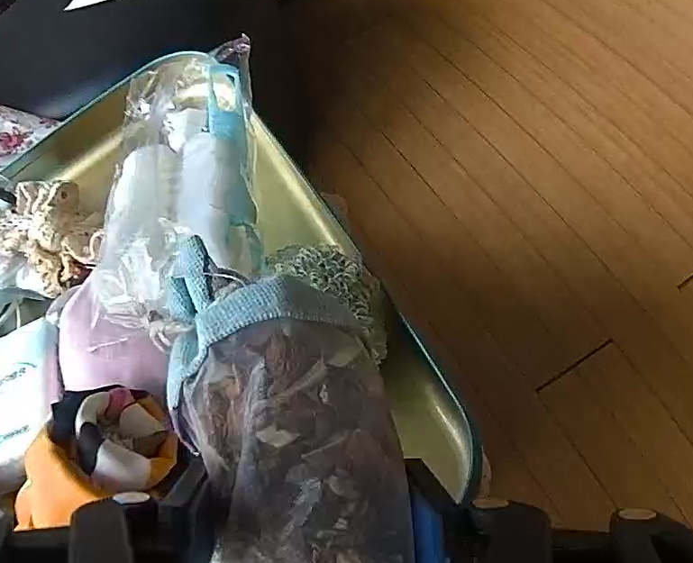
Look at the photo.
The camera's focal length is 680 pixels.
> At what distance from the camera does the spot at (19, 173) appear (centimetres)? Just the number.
35.3
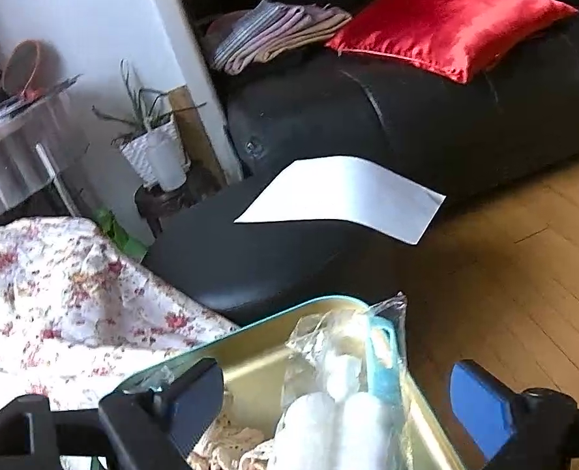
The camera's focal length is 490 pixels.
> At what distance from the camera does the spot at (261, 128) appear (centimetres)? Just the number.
86.2
